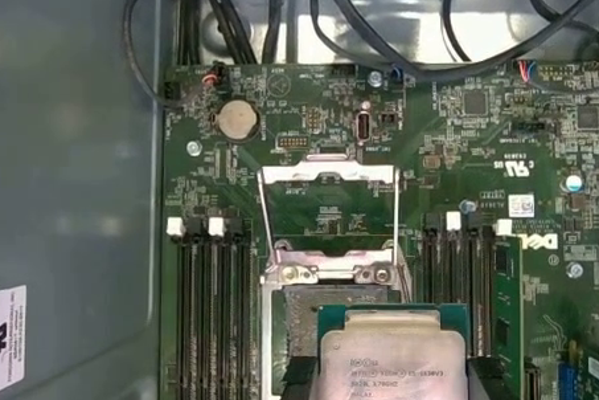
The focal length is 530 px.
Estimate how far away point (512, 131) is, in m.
0.270
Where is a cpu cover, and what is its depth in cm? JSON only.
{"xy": [329, 168], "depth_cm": 22.2}
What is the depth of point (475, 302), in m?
0.259
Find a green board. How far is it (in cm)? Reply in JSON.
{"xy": [499, 154], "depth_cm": 27.0}
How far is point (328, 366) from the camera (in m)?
0.155
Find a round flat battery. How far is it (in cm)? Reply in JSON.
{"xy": [236, 121], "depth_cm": 26.7}
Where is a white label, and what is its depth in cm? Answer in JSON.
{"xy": [4, 341], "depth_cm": 15.8}
